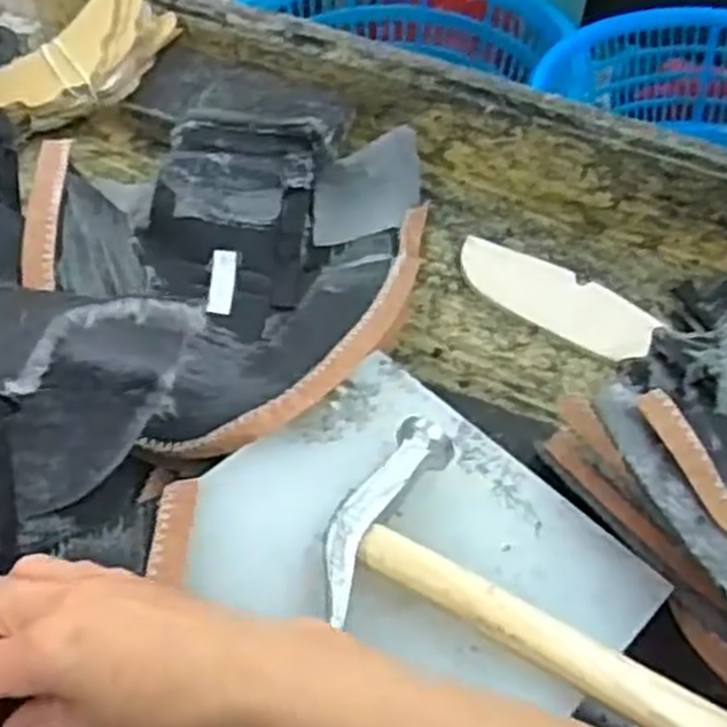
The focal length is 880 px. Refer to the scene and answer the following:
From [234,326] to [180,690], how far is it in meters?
0.26

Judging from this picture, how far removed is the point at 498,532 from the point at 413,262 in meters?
0.22

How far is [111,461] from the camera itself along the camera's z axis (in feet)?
1.45

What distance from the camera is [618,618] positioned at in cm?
40.1

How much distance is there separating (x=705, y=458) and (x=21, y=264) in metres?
0.36

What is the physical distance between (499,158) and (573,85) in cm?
48.9

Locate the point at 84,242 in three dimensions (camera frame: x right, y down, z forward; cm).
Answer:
(-16.0, -6.9, 50.7)

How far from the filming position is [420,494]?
16.98 inches

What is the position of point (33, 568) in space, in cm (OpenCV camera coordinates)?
(-13.0, 8.1, 34.9)

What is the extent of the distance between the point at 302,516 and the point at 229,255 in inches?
7.56

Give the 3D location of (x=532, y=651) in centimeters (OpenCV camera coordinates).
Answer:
(7.3, 12.4, 37.2)

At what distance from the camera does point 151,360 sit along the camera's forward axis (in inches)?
18.63

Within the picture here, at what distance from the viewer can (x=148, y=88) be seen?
25.85 inches

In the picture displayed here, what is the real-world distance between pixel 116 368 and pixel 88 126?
294 millimetres

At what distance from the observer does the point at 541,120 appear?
614 mm

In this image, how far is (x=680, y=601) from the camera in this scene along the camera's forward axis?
421mm

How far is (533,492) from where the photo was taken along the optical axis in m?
0.44

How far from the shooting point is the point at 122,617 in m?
0.32
